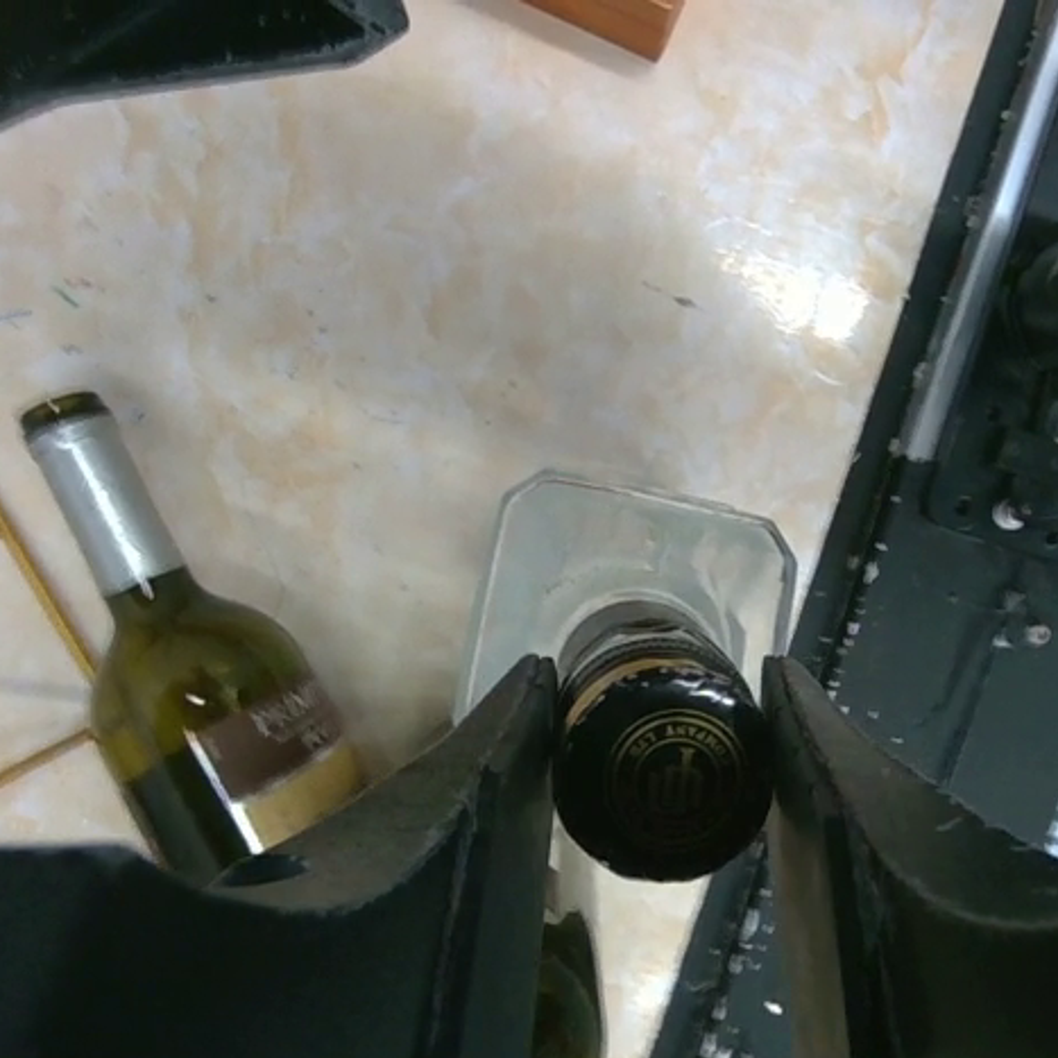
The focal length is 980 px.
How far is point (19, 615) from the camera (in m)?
0.379
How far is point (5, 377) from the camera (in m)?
0.370
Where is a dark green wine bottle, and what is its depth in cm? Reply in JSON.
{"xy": [216, 719], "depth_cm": 32.2}
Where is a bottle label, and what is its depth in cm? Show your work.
Location: (282, 769)
Endpoints: (222, 794), (340, 735)
Apparent size = √((340 − 222)² + (794 − 735)²) = 132 px
True size ≈ 4.3 cm
Depth = focal length × true size / apparent size = 980 × 4.3 / 132 = 31.9 cm
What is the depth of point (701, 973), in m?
0.419
